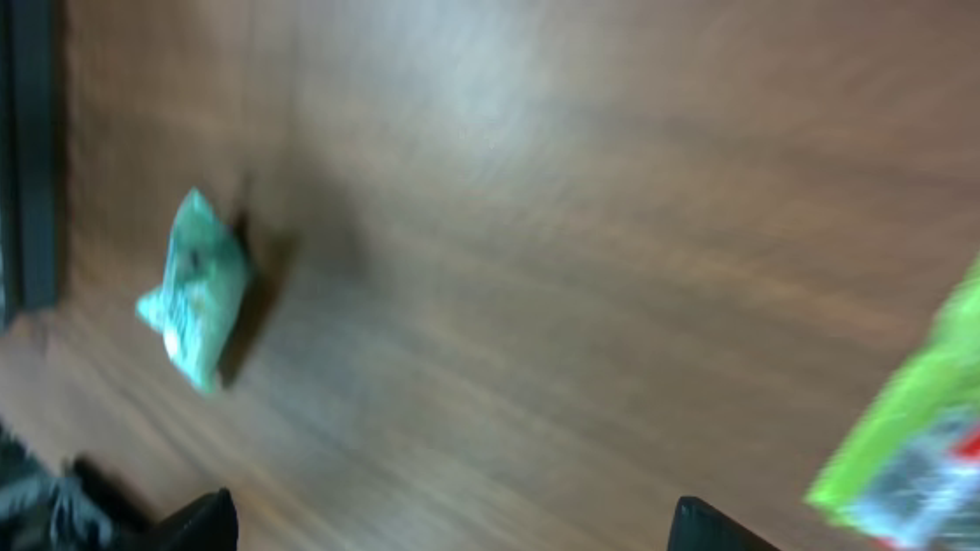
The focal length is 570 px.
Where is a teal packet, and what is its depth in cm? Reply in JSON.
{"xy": [190, 307], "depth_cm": 34.6}
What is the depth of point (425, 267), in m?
0.293
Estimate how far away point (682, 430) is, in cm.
23.5
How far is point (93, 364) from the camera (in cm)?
52.2
